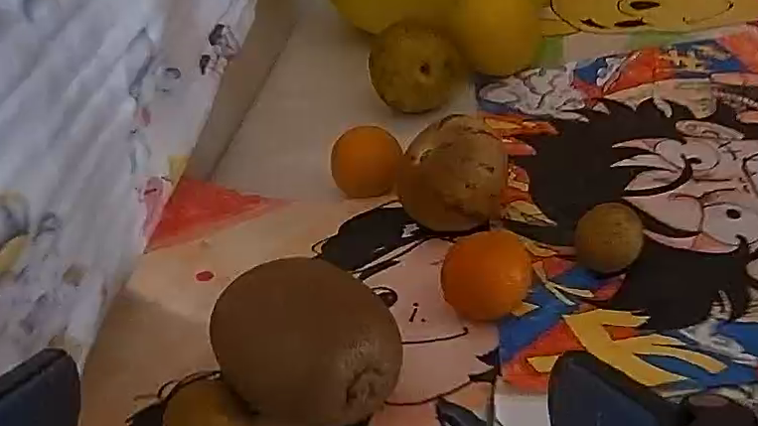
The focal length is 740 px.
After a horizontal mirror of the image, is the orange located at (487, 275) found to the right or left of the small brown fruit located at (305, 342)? left
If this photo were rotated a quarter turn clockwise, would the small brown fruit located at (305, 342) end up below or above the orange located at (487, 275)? above
